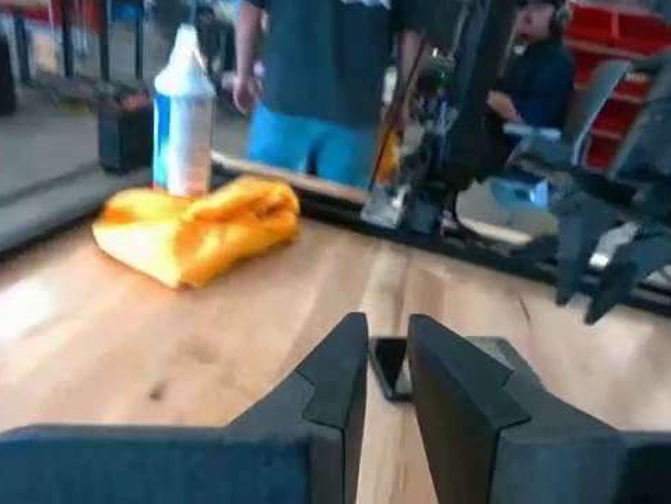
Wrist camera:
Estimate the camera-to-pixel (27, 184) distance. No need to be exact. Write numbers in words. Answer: ninety-three inches
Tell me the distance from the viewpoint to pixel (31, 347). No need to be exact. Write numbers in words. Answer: thirteen inches
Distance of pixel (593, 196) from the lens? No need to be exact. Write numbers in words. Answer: twelve inches
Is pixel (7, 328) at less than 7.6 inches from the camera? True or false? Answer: false
